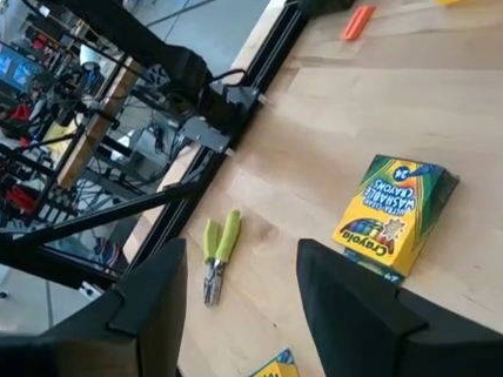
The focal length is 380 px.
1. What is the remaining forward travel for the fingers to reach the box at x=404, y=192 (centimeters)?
Roughly 22.4 centimeters ahead of the tips.
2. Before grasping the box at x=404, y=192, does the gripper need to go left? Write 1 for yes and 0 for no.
0
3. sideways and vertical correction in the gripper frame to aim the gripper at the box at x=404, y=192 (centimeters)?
Move the gripper 16.3 centimeters right and 6.5 centimeters down.
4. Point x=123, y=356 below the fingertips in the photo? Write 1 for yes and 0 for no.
1.
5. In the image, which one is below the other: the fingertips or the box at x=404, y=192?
The fingertips appear below the box at x=404, y=192 in the image.
